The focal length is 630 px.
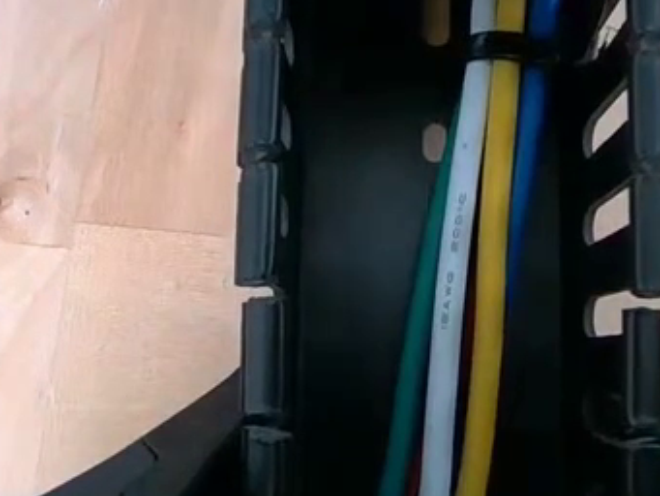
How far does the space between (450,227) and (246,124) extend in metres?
0.039

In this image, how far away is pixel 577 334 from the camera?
0.101 meters

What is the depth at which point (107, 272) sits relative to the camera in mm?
117

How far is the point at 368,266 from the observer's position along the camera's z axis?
111mm

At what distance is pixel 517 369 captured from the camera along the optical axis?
0.106 m

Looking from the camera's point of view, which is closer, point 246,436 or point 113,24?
point 246,436

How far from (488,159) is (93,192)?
7.1cm

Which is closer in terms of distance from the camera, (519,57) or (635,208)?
(635,208)

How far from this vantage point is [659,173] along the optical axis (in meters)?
0.075

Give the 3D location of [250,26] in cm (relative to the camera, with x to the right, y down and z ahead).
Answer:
(-1.0, -2.8, 8.1)

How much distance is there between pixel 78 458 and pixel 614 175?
0.327ft

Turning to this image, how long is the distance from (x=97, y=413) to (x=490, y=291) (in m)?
0.072

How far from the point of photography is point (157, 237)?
117 mm

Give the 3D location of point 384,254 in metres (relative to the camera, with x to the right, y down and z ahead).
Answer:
(0.010, 0.001, 0.112)

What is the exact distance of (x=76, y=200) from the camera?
119mm

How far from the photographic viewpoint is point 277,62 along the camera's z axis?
0.081 meters
